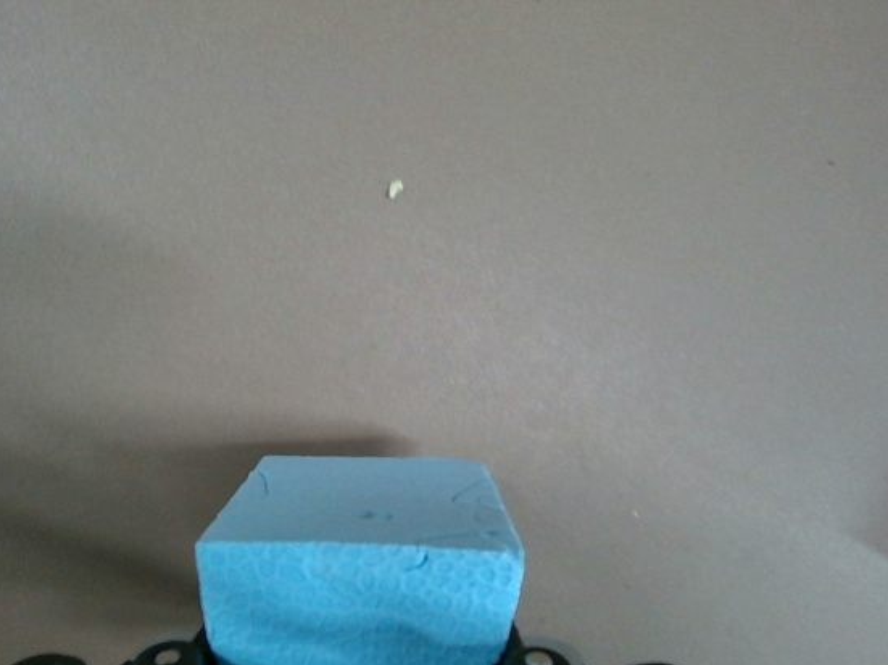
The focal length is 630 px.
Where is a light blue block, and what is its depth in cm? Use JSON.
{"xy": [361, 578], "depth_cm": 11.5}
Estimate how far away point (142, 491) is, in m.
0.172
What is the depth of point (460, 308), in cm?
18.9
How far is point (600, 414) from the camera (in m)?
0.208
